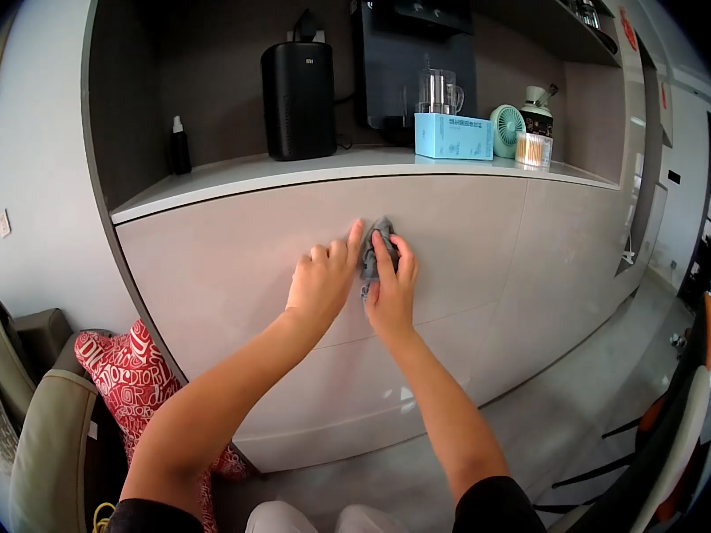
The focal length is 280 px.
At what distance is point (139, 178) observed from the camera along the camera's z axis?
1.352 feet

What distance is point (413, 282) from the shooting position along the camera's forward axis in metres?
0.397

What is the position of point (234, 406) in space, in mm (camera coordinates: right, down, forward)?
(-120, 140, 230)

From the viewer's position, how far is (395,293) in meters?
0.375

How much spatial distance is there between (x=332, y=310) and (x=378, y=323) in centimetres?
9.8

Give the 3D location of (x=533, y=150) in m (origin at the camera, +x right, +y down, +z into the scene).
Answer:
(0.425, -0.277, 0.507)

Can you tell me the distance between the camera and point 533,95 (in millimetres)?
537

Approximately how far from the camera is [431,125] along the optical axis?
1.332ft

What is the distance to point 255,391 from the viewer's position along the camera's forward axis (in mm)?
247

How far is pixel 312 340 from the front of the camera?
0.300 meters

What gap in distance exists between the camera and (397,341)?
38.0cm

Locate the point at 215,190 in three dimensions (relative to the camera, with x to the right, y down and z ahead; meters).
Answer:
(-0.158, -0.088, 0.275)

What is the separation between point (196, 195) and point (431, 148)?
371mm

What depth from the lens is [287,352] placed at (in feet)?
0.897

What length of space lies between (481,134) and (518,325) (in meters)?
0.645
